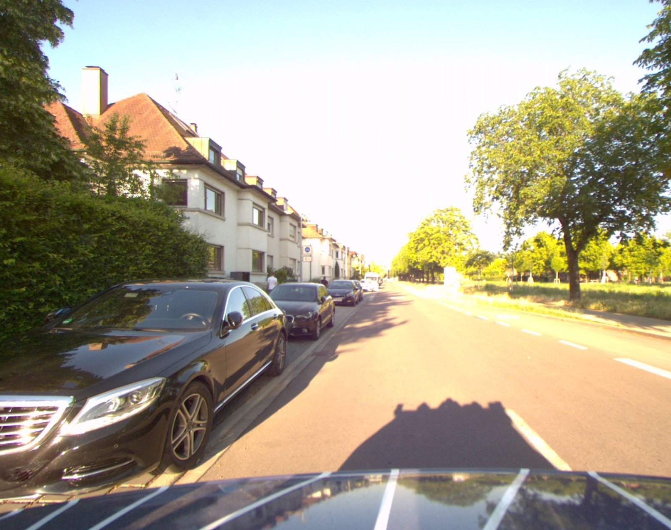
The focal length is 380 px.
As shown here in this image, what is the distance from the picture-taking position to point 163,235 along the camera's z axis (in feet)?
35.4

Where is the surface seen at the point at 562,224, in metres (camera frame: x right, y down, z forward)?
(11.23, -2.01, 17.33)

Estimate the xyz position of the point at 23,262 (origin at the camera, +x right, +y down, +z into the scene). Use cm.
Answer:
(-486, -2, 704)

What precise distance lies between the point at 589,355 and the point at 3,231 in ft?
33.4

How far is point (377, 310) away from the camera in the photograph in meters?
19.5

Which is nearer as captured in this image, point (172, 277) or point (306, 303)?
point (306, 303)

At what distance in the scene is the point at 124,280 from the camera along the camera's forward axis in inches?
365

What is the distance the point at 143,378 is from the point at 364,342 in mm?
7256

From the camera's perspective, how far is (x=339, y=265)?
65.9 meters

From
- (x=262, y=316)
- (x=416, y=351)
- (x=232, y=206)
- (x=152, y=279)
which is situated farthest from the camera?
(x=232, y=206)

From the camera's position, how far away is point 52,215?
7606 millimetres

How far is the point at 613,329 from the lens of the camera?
9.19 m

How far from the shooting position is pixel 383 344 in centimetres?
948

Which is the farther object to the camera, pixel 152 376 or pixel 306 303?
pixel 306 303

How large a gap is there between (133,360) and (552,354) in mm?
7184

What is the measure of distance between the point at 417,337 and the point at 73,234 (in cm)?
786

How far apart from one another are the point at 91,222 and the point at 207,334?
18.6 ft

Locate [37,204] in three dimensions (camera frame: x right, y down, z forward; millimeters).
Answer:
(-4822, -989, 7319)

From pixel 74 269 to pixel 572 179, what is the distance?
16.8 meters

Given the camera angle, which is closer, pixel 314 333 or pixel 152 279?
pixel 314 333

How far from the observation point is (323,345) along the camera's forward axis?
983cm

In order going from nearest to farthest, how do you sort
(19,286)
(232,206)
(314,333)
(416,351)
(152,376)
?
(152,376) → (19,286) → (416,351) → (314,333) → (232,206)

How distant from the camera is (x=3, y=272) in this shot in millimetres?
6472
